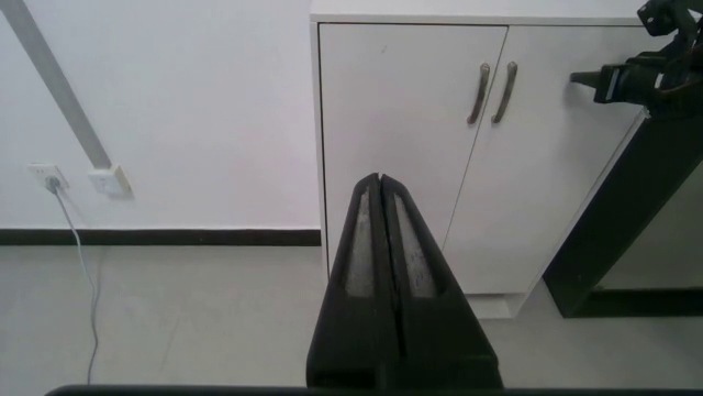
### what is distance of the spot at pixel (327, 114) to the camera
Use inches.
Its depth is about 20.5 in.

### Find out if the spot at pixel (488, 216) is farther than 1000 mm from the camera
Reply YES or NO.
NO

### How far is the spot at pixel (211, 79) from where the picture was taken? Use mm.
It's about 782 mm away.

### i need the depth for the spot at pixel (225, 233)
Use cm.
That's 111.0 cm.

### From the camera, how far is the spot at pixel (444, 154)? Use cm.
It's 59.2 cm away.

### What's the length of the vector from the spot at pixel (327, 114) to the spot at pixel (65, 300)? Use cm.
It's about 100.4 cm.

